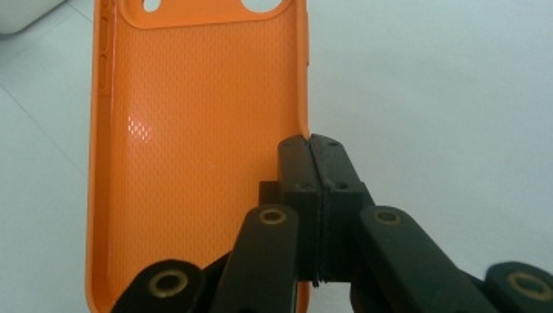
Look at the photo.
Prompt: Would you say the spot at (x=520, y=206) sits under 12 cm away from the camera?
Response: no

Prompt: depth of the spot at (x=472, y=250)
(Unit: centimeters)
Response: approx. 18.3 cm

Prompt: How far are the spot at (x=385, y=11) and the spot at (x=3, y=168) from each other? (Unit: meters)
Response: approx. 0.316 m

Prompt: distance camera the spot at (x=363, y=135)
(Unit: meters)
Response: approx. 0.221 m

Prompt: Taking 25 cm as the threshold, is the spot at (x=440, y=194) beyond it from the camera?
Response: no

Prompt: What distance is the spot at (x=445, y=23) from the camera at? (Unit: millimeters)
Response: approx. 254 mm

